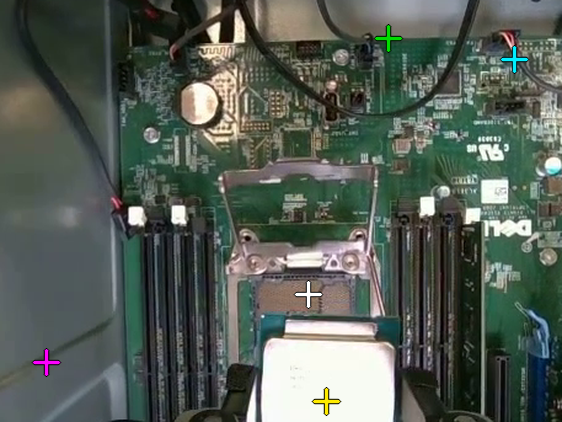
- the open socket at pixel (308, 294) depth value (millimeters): 235
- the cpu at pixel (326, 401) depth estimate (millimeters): 137
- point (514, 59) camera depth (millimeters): 220
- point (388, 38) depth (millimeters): 238
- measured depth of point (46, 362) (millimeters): 174
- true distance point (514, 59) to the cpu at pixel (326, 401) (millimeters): 175
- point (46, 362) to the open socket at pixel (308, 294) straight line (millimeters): 118
